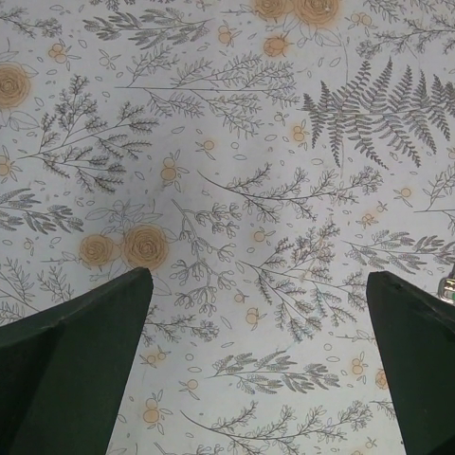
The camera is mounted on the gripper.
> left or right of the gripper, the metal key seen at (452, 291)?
Right.
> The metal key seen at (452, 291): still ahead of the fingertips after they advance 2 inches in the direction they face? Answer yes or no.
Yes.
